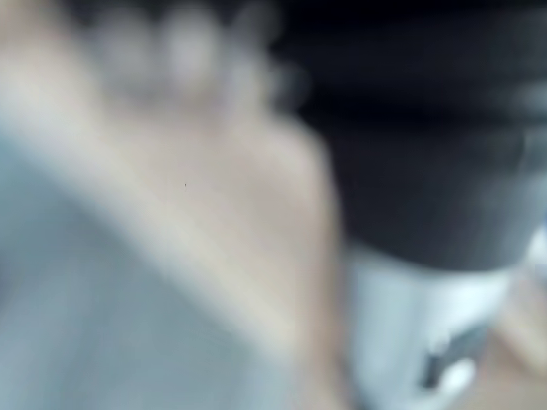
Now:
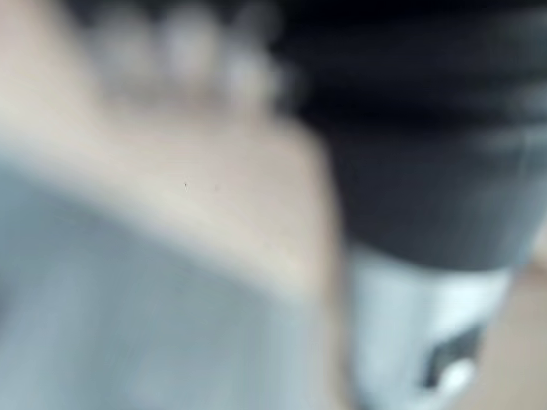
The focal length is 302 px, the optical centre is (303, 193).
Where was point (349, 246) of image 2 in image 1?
on the gripper
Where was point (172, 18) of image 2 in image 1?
moved
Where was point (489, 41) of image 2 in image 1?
on the gripper
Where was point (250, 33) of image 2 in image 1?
on the gripper
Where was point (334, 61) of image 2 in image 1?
on the gripper
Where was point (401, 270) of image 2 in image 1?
moved
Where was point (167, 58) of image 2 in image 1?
moved
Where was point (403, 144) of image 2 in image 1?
on the gripper
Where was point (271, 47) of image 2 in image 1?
on the gripper
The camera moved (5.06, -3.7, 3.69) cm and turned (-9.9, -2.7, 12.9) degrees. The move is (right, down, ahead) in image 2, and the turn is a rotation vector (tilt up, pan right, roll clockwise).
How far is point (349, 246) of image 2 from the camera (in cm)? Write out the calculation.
Same point in image 1: it moves with the camera, so can't triangulate
Depth by eye ≈ 8.1 cm
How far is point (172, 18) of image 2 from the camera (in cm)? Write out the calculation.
Same point in image 1: it moved, so can't triangulate
Depth by eye ≈ 7.7 cm
